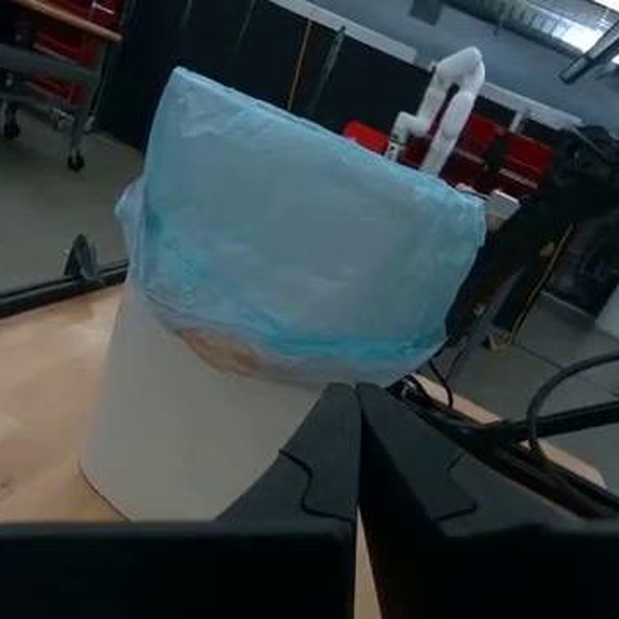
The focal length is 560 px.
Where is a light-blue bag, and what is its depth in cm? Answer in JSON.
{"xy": [303, 246], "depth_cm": 27.9}
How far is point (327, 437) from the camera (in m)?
0.08
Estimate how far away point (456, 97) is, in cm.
252.3
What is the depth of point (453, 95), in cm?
256.1
